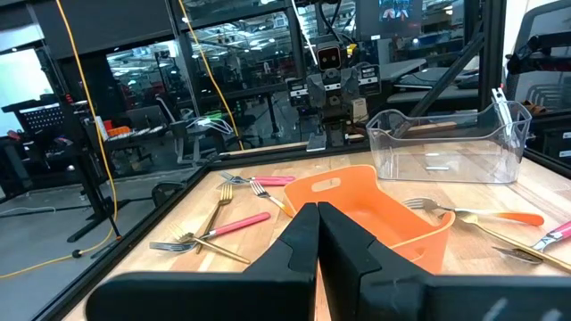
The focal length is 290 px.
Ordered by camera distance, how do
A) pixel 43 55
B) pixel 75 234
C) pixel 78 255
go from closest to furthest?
1. pixel 78 255
2. pixel 75 234
3. pixel 43 55

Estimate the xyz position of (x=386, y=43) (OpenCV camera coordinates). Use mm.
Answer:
(468, -572, 1362)

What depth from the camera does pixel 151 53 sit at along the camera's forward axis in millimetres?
3244

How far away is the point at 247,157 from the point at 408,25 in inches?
44.93

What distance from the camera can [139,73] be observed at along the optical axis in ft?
10.841

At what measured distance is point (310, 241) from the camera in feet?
0.239

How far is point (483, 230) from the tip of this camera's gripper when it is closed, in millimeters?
352

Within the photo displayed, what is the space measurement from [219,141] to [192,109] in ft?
4.226

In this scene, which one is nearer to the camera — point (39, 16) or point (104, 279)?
point (104, 279)

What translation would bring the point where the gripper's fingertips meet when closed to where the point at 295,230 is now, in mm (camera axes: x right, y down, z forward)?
(-8, -1, -30)

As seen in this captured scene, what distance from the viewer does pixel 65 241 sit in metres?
2.612

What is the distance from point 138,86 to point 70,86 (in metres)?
0.700

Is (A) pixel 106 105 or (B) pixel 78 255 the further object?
(A) pixel 106 105

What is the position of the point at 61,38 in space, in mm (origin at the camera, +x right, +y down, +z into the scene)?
(-2399, -1323, 3020)

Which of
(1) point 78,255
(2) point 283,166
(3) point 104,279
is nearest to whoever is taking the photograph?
(3) point 104,279

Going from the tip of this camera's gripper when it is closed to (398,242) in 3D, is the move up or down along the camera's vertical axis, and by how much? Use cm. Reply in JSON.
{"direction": "down", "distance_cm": 8.1}

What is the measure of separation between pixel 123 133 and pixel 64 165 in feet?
2.410

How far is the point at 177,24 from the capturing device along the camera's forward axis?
3088 mm

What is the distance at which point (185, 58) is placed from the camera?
3197 mm

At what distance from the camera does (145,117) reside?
2.471 meters

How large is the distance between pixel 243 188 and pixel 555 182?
55.1cm

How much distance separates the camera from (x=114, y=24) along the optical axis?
3.054 meters

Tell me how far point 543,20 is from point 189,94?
3157mm

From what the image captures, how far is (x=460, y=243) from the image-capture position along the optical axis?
0.349 metres

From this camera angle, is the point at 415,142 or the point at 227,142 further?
the point at 227,142

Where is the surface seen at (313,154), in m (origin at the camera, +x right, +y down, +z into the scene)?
(0.066, -0.024, 0.751)

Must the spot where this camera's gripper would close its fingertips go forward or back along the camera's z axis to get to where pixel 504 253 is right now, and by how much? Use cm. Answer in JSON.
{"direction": "forward", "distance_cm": 21.1}
